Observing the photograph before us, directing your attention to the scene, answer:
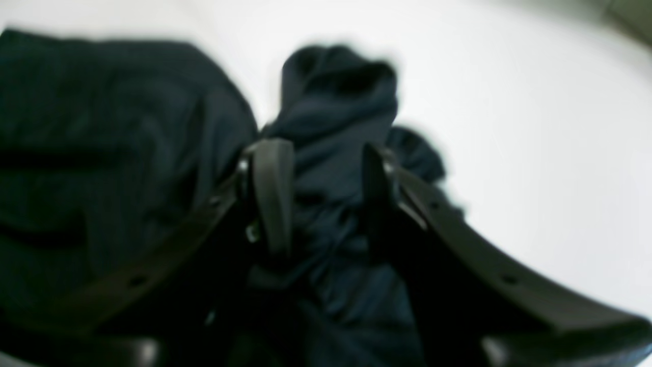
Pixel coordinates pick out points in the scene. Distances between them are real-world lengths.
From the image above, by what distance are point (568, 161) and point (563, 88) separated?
0.094 meters

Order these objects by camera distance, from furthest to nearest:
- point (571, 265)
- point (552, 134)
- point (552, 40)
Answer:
1. point (552, 40)
2. point (552, 134)
3. point (571, 265)

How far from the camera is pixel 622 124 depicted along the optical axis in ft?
0.802

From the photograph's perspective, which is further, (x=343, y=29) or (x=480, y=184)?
(x=343, y=29)

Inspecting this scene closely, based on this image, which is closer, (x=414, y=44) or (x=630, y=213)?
(x=630, y=213)

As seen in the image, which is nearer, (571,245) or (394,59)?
(571,245)

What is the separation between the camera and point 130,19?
228 mm

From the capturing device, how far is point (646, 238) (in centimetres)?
18.4

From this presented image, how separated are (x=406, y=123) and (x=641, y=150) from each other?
210 mm

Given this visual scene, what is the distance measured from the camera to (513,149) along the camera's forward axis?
0.209m

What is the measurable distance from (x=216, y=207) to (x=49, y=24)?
0.260m

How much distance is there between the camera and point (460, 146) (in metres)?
0.203

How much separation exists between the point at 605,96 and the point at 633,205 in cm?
12.7

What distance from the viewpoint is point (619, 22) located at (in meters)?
0.359

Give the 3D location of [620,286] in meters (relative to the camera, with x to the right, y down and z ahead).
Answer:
(0.176, 0.061, 0.164)

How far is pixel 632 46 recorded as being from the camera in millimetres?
326

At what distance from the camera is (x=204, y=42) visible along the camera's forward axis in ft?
0.739

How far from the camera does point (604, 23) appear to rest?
1.142 ft

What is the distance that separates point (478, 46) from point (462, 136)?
0.130 meters

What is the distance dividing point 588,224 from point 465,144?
9.3cm

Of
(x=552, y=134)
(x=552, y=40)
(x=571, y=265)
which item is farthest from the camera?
(x=552, y=40)

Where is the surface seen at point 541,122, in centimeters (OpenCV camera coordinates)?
(17.7, -5.1, 23.0)

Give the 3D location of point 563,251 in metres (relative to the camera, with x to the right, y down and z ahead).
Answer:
(0.146, 0.042, 0.170)
